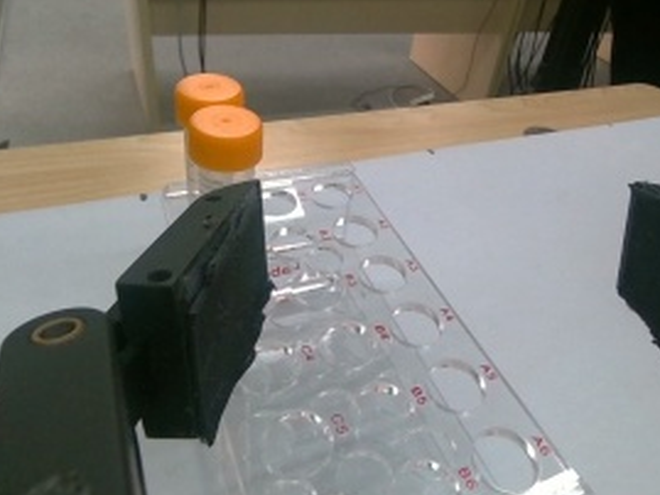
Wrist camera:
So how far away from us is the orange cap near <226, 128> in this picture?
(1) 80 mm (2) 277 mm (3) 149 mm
3

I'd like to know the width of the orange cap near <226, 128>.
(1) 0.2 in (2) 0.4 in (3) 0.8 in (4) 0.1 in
3

